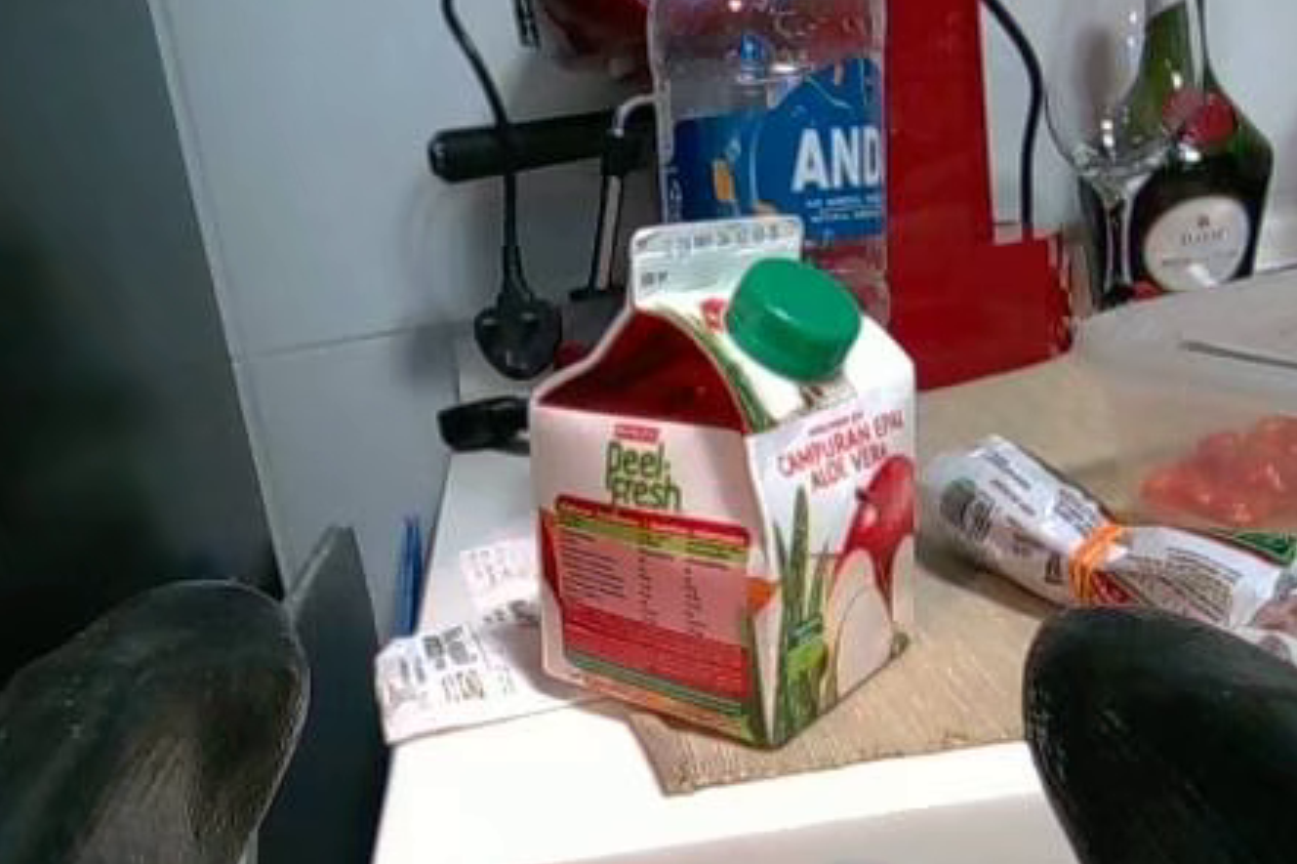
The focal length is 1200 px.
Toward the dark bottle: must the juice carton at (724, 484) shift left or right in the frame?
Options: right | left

right

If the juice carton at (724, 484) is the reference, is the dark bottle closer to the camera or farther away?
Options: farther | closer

farther

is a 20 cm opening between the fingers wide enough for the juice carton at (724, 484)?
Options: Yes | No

Yes

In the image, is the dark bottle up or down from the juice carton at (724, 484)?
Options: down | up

up

